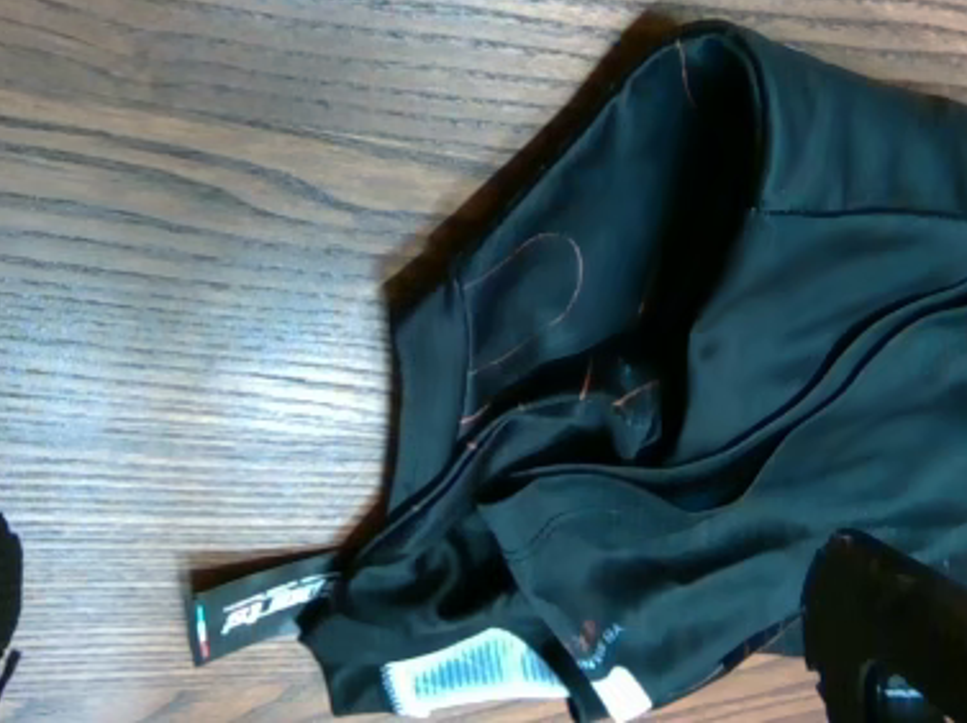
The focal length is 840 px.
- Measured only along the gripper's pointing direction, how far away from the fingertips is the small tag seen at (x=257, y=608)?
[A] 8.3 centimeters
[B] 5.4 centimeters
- [A] 8.3 centimeters
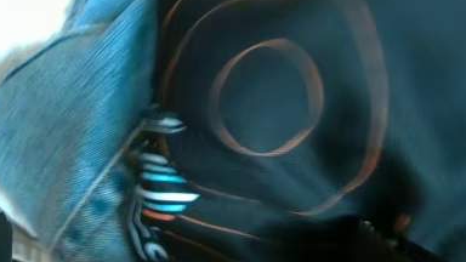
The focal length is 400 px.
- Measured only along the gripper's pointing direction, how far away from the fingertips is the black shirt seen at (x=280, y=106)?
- 1.1 centimeters.
